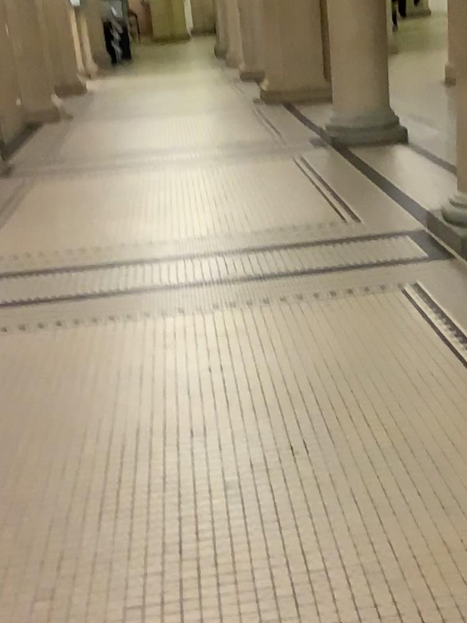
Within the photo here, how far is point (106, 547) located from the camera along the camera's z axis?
259 centimetres

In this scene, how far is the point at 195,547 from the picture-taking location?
2.54 m

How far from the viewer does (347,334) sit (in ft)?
13.1

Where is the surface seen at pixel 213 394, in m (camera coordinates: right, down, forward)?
(-0.07, 0.30, 3.52)

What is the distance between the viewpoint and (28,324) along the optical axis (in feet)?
15.0

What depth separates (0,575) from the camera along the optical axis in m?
2.52

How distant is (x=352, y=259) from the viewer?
494cm

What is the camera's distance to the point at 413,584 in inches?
89.7

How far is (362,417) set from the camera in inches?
126

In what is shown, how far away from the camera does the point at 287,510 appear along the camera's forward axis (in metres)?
2.67

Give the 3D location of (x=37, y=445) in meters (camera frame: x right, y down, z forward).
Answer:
(-0.64, 0.44, 3.26)
